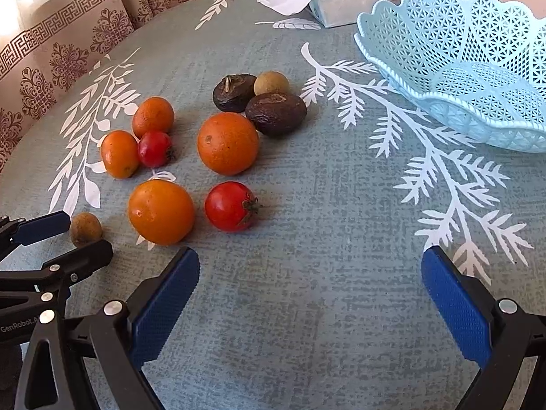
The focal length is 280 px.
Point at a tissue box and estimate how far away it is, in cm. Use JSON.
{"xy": [339, 6], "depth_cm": 27.4}
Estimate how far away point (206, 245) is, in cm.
14.1
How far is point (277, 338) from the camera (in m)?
0.104
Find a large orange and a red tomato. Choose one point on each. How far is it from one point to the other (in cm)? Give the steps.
Large orange: pixel (228, 141), depth ≈ 15.2 cm
Red tomato: pixel (230, 203), depth ≈ 13.3 cm
Offset across the image ≈ 3.4 cm
Depth offset = 15.2 − 13.3 = 1.9 cm
Distance = √(offset across the image² + depth offset²) = √(3.4² + 1.9²) = 3.9 cm
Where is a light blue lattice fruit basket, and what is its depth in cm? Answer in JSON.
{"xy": [505, 76], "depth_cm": 18.3}
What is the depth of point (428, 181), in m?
0.145
